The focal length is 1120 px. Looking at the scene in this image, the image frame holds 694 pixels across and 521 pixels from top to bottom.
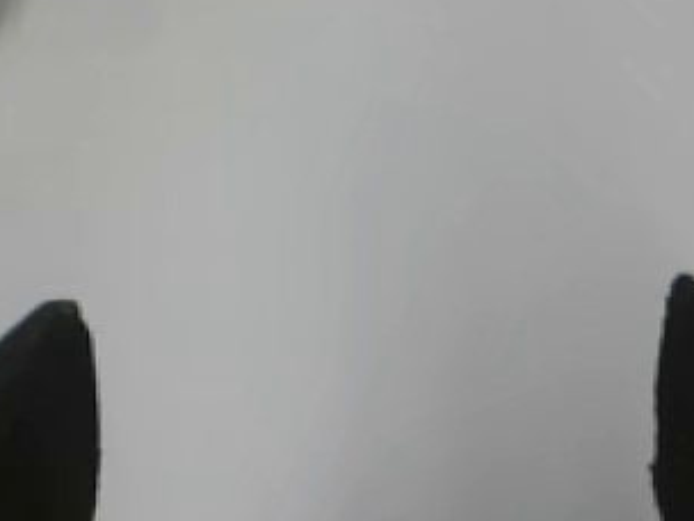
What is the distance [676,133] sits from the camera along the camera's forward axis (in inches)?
16.25

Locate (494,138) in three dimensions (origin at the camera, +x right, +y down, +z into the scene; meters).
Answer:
(0.055, -0.046, 0.417)

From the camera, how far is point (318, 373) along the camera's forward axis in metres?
0.376

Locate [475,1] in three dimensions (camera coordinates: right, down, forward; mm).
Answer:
(53, -107, 452)

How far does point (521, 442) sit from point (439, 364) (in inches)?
1.43

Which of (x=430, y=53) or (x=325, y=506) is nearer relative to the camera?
(x=325, y=506)

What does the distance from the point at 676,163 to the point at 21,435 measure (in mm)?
343

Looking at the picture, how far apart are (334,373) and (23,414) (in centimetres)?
27.4

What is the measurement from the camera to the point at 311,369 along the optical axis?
0.376m

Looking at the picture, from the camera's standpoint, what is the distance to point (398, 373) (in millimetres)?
374

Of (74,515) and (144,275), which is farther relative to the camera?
(144,275)

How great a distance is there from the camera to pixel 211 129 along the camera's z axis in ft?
1.405

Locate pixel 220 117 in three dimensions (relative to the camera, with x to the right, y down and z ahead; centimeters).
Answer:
(-4.9, -5.5, 43.0)

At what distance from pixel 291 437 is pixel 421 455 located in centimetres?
4.2

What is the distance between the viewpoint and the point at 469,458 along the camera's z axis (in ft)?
1.175

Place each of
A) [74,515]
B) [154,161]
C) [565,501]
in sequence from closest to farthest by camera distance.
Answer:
[74,515]
[565,501]
[154,161]

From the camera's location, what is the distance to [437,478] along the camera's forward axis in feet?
1.168

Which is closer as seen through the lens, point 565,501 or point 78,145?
point 565,501

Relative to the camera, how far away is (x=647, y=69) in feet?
1.406

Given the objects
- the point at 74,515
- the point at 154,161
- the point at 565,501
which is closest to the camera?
the point at 74,515

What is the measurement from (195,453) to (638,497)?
137mm

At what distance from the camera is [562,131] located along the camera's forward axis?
1.368 ft

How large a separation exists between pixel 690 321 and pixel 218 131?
32.8 cm
